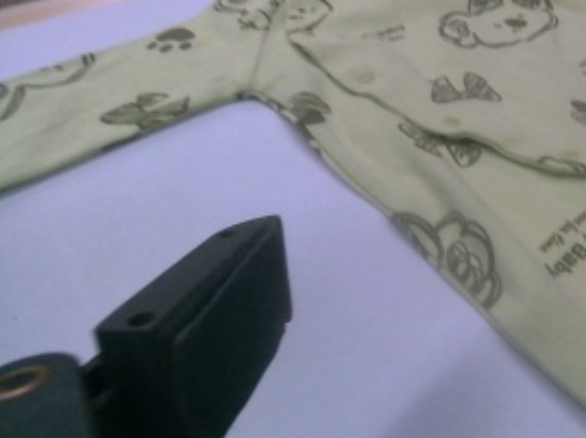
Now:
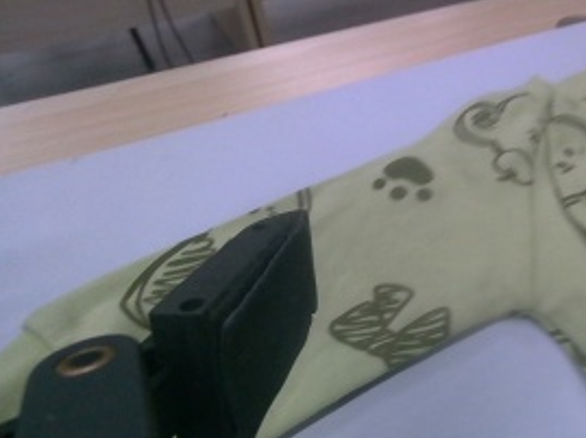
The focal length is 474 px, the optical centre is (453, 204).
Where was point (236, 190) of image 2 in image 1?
[31, 63]
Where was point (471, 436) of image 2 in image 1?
[196, 154]
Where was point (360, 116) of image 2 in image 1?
[144, 13]
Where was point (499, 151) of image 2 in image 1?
[245, 13]
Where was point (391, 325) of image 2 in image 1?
[146, 110]
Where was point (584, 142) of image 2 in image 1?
[316, 4]
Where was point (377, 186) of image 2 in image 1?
[150, 46]
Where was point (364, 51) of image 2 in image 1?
out of view
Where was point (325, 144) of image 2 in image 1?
[112, 31]
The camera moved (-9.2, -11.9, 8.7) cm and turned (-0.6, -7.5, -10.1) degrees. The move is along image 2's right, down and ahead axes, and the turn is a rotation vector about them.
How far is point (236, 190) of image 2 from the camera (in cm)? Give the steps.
In image 1: (31, 63)
Lens distortion: small
Without the rotation = (31, 63) rotated by (0.6, 7.5, 10.1) degrees = (157, 11)
Shift in y = 11 - 190 = -179 px
Pixels from centre = 11 - 204 = -193 px
Depth = (focal length * move down - pixels from centre * move ahead) / shift = (474 * (-11.9) - (-193) * 8.7) / (-179) = (-5640.6 - (-1679.1)) / (-179) = -3961.5 / (-179) = 22.1 cm
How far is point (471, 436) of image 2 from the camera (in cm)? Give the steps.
In image 1: (196, 154)
Lens distortion: small
Without the rotation = (196, 154) rotated by (0.6, 7.5, 10.1) degrees = (283, 115)
Shift in y = 115 - 436 = -321 px
Pixels from centre = 115 - 204 = -89 px
Depth = (focal length * move down - pixels from centre * move ahead) / shift = (474 * (-11.9) - (-89) * 8.7) / (-321) = (-5640.6 - (-774.3)) / (-321) = -4866.3 / (-321) = 15.2 cm
